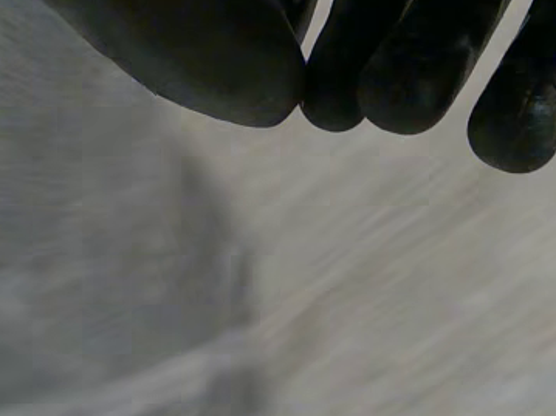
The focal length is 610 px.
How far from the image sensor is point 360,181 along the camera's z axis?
0.575 meters

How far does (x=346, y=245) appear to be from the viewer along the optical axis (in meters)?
0.566

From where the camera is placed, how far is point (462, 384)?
0.481 m

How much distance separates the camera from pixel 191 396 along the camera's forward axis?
565 mm

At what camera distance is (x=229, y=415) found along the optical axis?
58.4 cm

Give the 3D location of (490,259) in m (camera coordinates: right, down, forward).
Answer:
(0.175, 0.042, 0.493)

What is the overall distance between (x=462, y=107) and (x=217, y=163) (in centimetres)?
27.1

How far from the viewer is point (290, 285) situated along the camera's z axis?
586 millimetres

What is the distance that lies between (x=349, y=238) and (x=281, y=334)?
11.0 cm

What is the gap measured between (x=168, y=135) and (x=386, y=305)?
339 mm

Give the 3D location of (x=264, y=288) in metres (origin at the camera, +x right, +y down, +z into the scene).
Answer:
(-0.012, 0.077, 0.601)

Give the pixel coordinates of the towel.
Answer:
(6, 276)

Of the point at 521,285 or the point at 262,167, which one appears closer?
the point at 521,285

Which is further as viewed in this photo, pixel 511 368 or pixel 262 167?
pixel 262 167

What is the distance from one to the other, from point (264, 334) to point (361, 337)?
10.0cm

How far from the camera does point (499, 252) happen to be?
0.491m

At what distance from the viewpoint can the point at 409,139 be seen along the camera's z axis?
0.559 m
